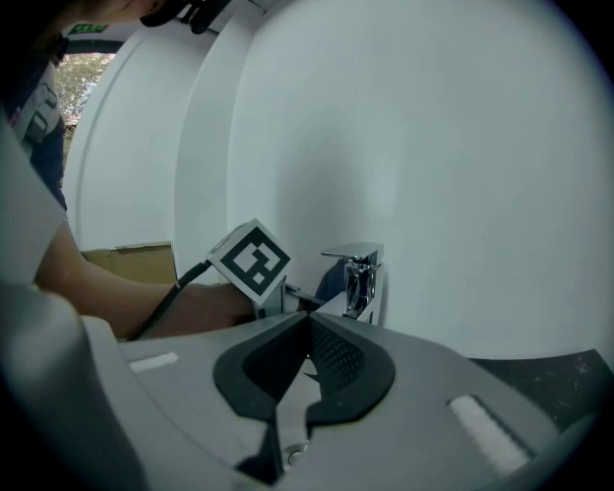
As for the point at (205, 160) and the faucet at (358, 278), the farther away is the point at (205, 160).
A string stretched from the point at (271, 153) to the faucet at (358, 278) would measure 0.38 metres.
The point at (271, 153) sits 0.36 metres from the camera.
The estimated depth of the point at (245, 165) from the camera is 0.44 metres.
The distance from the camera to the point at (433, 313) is 0.18 metres.
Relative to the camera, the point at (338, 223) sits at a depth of 0.27 metres.
